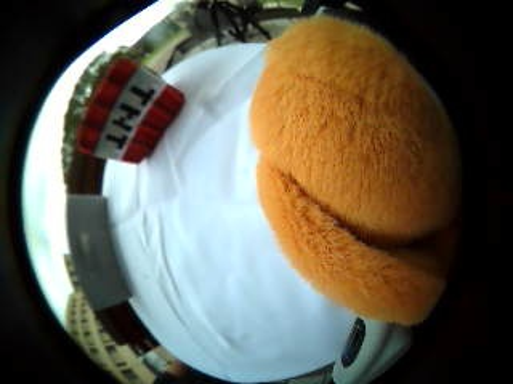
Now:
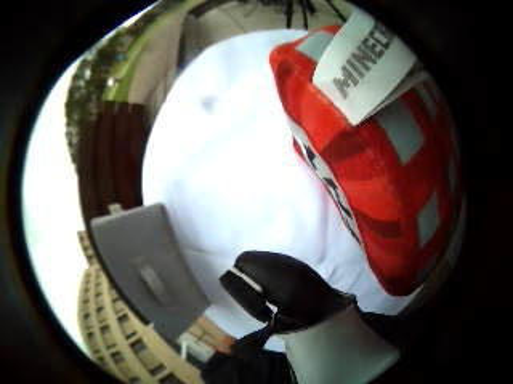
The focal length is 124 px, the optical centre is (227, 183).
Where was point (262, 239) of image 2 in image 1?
[125, 201]
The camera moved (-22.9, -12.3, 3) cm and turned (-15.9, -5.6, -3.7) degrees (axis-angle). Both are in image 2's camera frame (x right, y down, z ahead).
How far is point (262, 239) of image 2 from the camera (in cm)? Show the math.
Same point in image 1: (125, 201)
Lens distortion: too large to triangulate
Depth ≈ 18.1 cm
